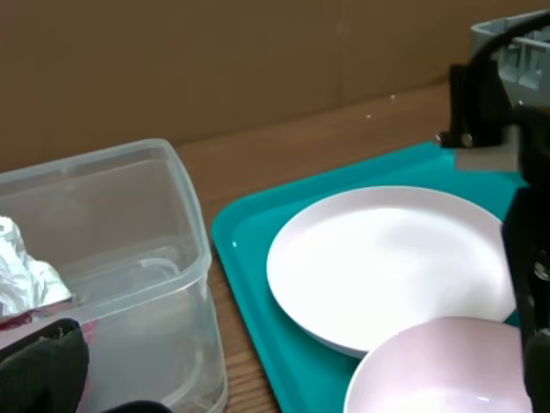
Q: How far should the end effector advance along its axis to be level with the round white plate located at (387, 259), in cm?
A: 22.8
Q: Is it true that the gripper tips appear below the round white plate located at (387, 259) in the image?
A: yes
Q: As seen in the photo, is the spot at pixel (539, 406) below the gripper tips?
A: yes
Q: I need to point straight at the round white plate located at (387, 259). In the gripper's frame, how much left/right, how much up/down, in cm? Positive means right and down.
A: 6.2, 14.0
